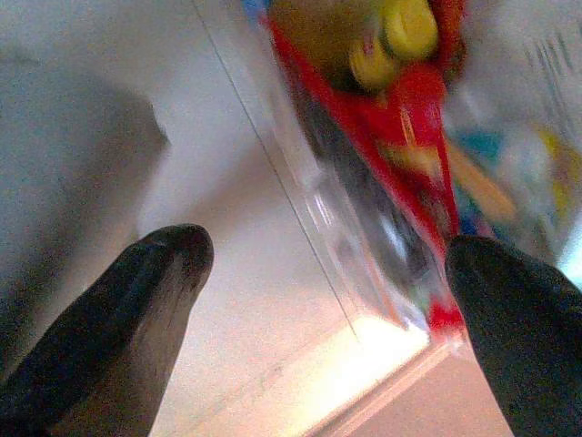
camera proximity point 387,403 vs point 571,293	point 571,293
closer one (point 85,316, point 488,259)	point 85,316
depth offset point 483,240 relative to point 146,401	2.2 centimeters
